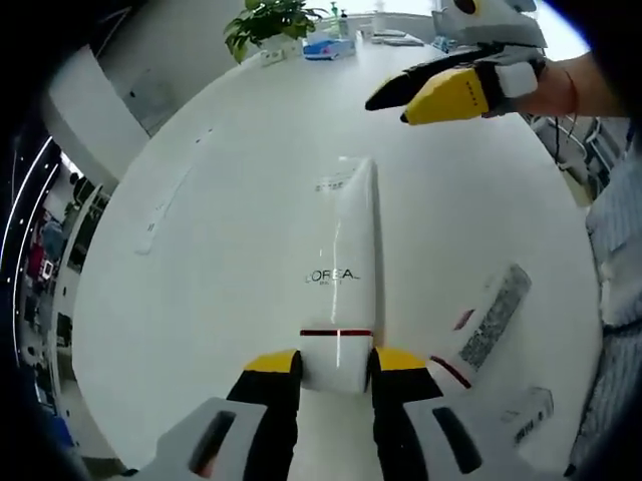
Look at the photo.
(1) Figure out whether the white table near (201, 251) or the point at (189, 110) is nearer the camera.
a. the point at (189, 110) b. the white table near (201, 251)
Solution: b
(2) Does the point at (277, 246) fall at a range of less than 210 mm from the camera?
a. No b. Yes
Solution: b
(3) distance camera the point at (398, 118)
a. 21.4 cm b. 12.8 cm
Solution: a
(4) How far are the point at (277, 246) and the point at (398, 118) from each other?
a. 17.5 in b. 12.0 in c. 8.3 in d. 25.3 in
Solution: c
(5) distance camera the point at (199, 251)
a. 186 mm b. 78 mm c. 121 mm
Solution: a
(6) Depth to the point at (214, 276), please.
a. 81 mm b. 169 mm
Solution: b
